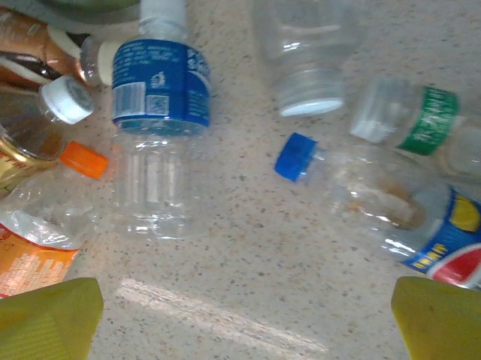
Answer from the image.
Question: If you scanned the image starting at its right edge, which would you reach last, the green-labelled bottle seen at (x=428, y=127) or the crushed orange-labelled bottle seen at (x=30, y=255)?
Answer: the crushed orange-labelled bottle

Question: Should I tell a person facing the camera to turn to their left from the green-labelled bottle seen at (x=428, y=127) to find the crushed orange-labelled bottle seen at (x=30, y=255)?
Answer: no

